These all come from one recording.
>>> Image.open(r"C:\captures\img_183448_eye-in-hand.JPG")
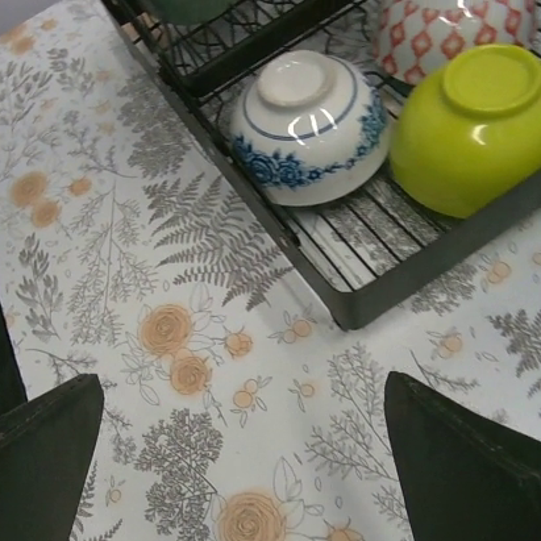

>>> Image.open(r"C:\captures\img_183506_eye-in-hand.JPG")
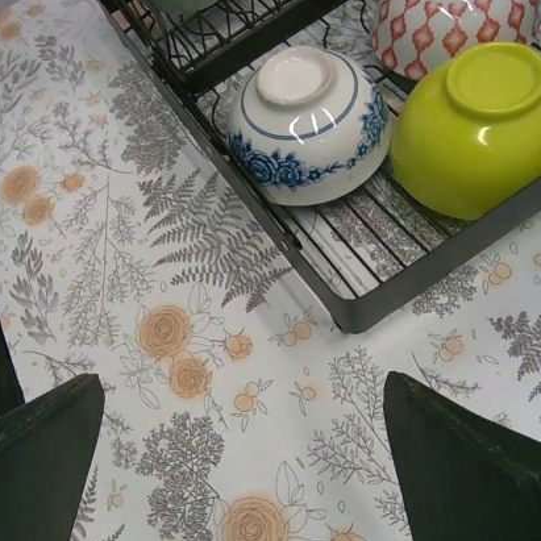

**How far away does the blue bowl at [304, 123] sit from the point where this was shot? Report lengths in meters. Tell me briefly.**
Around 0.312 m.

